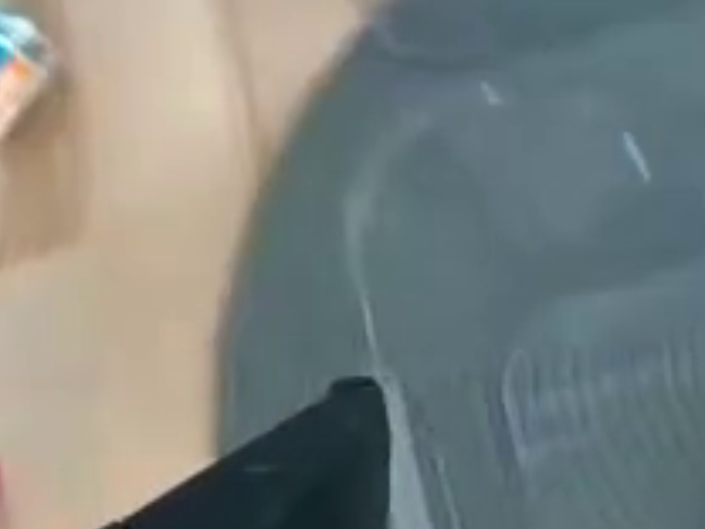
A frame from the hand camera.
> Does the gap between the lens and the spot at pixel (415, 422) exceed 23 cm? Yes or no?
Yes.
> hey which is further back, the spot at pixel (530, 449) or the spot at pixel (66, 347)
The spot at pixel (66, 347).
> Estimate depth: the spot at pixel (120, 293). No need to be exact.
35 cm.
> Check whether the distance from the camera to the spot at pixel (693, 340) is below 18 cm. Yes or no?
No.
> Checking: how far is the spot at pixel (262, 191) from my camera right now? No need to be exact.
35 cm.
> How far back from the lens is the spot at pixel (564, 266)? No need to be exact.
31 cm.
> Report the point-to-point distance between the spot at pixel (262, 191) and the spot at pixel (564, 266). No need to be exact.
10 cm.
